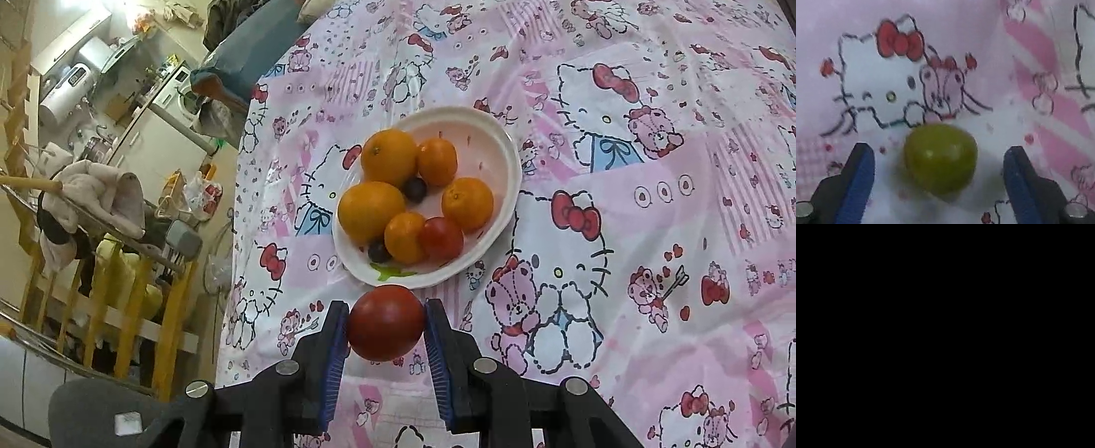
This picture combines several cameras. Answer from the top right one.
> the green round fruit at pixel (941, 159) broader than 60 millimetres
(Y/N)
N.
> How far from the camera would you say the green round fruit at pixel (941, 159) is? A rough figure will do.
Roughly 0.11 metres.
